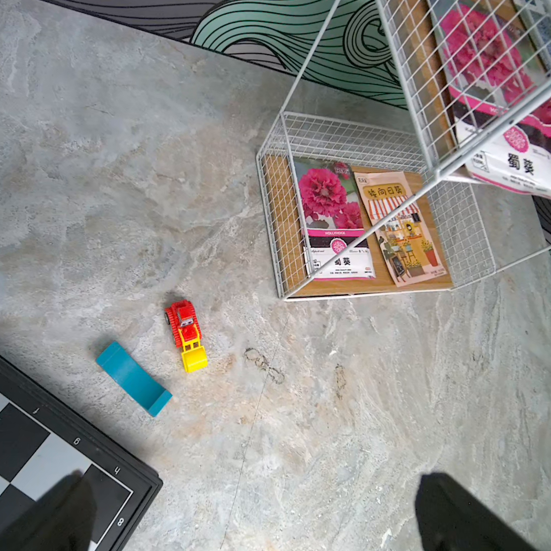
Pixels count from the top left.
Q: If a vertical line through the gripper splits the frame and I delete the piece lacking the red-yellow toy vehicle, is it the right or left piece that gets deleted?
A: right
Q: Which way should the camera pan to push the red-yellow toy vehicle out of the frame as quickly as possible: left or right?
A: right
